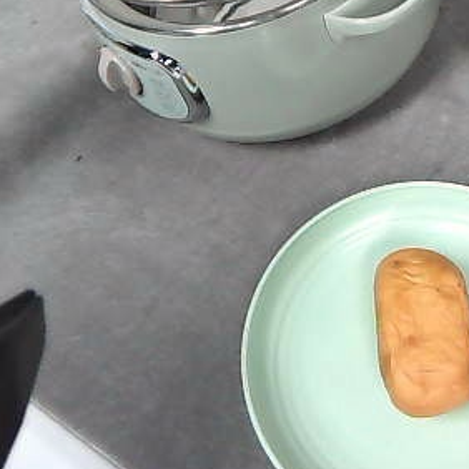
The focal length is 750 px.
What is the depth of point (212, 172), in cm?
54.3
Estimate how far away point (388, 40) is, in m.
0.460
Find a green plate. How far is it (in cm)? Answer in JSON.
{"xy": [316, 386], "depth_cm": 43.1}
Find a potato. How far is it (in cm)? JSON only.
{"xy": [428, 328], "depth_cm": 39.2}
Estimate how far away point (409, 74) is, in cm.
54.5
